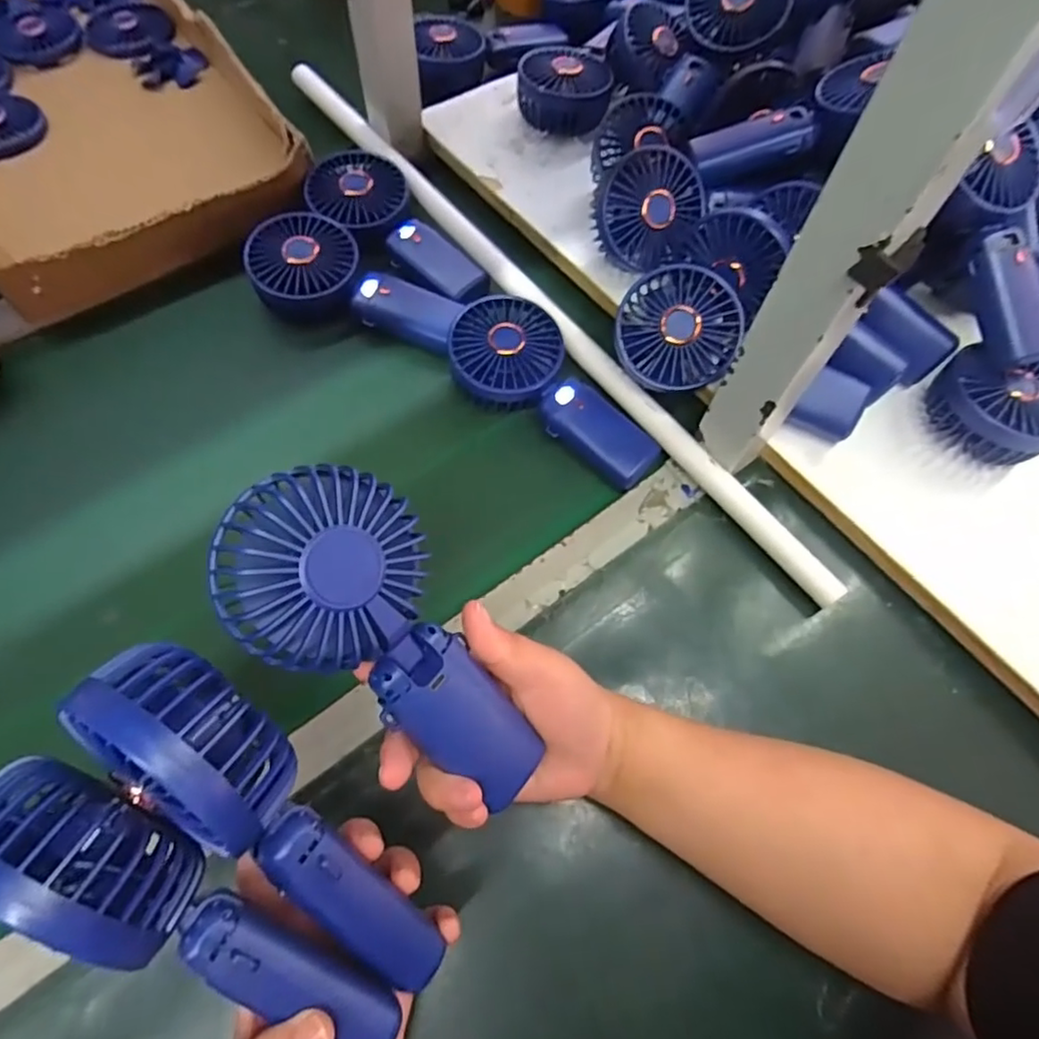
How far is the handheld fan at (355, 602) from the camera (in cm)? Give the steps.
Endpoints: (215, 529), (544, 751)
Physical span ≈ 17.7 cm
Apparent span = sqrt((544 - 215)^2 + (751 - 529)^2) = 397 px
Focal length ≈ 630 px
Distance = focal length * physical span / apparent span = 630 * 17.7 / 397 = 28.1 cm
